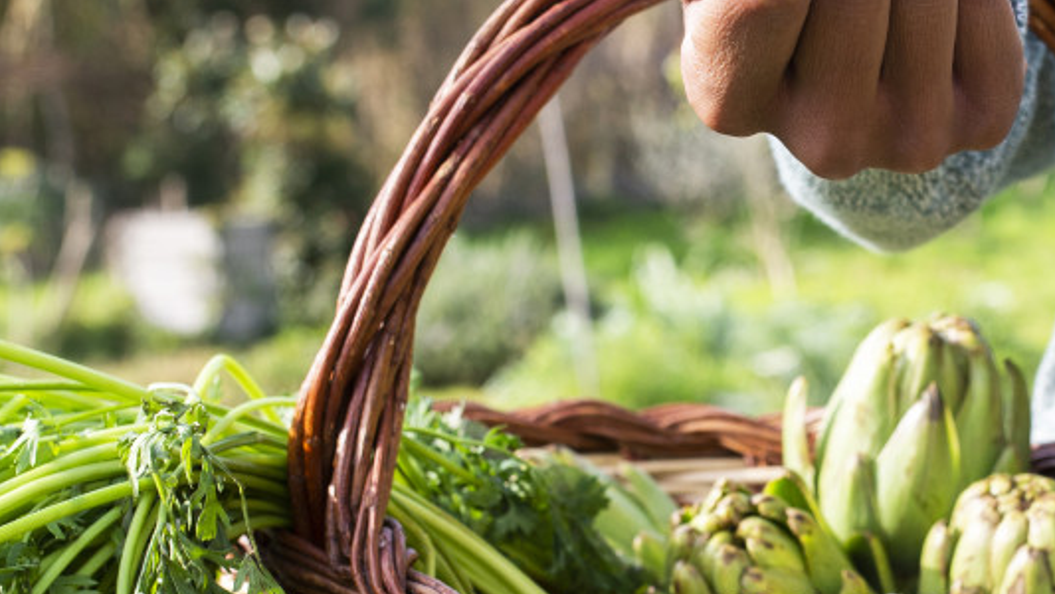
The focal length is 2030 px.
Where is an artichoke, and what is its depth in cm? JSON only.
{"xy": [909, 434], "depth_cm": 61.4}
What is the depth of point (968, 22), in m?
0.49
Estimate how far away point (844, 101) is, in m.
0.47
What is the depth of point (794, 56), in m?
0.47
